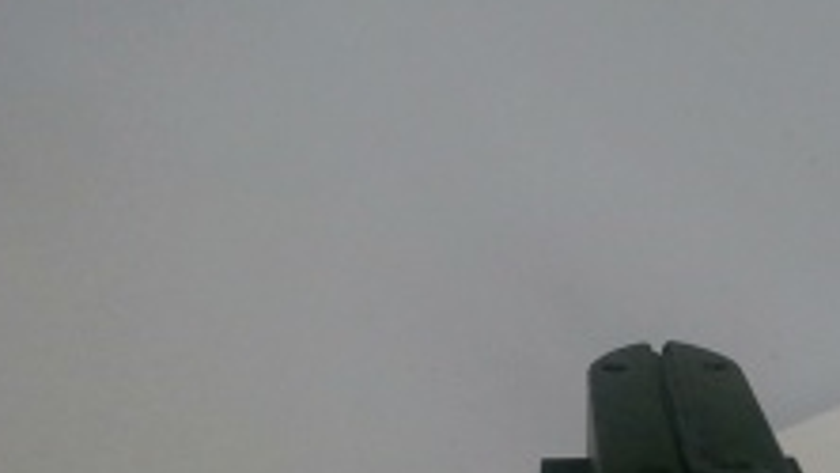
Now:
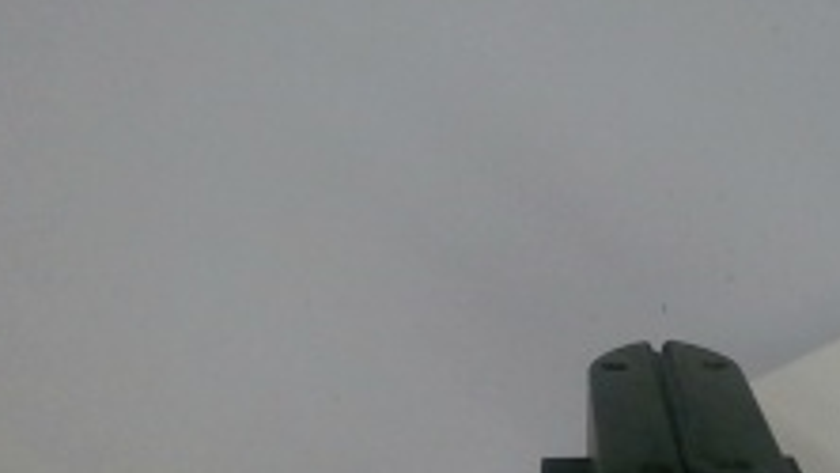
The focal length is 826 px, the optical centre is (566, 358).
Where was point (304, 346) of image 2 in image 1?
[424, 402]
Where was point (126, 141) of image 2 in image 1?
[287, 241]
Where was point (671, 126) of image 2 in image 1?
[724, 235]
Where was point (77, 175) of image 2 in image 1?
[249, 267]
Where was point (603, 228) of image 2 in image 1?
[667, 315]
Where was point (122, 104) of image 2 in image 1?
[285, 212]
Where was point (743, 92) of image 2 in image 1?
[783, 209]
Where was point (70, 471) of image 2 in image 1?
out of view
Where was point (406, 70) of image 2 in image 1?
[509, 189]
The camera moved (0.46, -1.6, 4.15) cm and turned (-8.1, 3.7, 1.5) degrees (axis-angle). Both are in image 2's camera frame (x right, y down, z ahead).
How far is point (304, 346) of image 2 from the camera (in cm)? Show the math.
In image 1: (424, 402)
Lens distortion: small
Without the rotation = (424, 402) rotated by (8.1, -3.7, -1.5) degrees = (368, 289)
Disparity in x = 368 - 304 = 64 px
Pixels from centre = 368 - 566 = -198 px
Depth = (focal length * move right - pixels from centre * move ahead) / disparity = (826 * 0.46 - (-198) * 4.15) / 64 = (379.96 - (-821.7)) / 64 = 1201.66 / 64 = 18.8 cm
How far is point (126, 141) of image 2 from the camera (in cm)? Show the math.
In image 1: (287, 241)
Lens distortion: small
Without the rotation = (287, 241) rotated by (8.1, -3.7, -1.5) degrees = (212, 123)
Disparity in x = 212 - 126 = 86 px
Pixels from centre = 212 - 566 = -354 px
Depth = (focal length * move right - pixels from centre * move ahead) / disparity = (826 * 0.46 - (-354) * 4.15) / 86 = (379.96 - (-1469.1)) / 86 = 1849.06 / 86 = 21.5 cm
